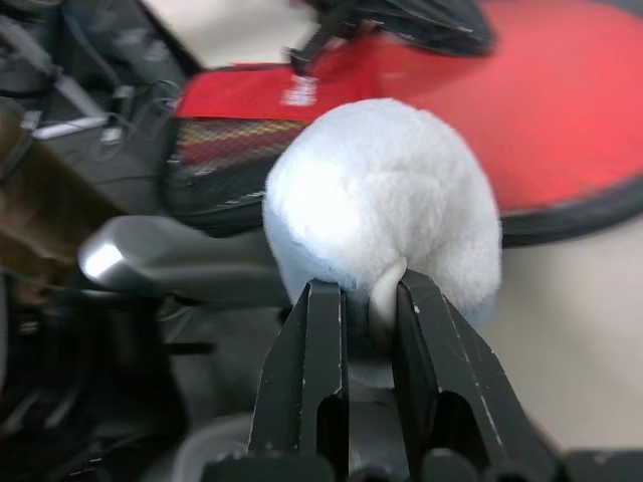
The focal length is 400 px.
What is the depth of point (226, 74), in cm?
25.2
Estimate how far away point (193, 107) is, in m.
0.24
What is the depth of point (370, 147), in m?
0.09
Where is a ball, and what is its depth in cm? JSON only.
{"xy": [381, 200], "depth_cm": 8.5}
